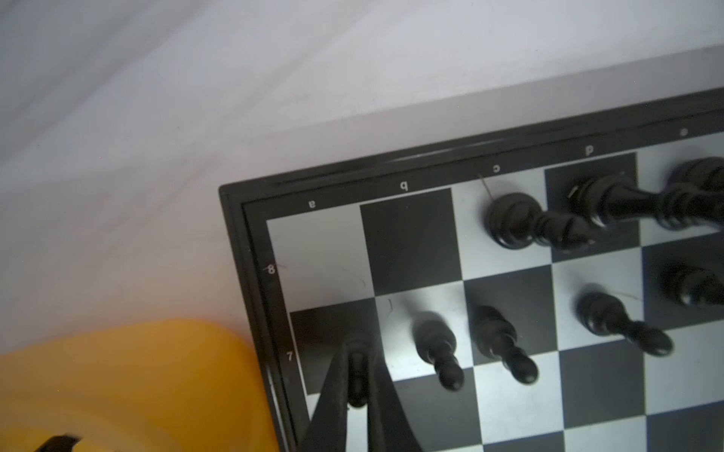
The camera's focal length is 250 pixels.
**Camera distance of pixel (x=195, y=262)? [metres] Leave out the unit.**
0.120

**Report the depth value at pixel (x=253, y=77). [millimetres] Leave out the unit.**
110

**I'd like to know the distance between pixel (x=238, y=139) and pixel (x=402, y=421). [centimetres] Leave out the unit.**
11.5

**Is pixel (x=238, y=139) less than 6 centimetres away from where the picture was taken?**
No

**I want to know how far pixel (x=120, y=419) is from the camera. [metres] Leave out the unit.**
0.061

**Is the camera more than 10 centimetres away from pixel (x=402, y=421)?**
No

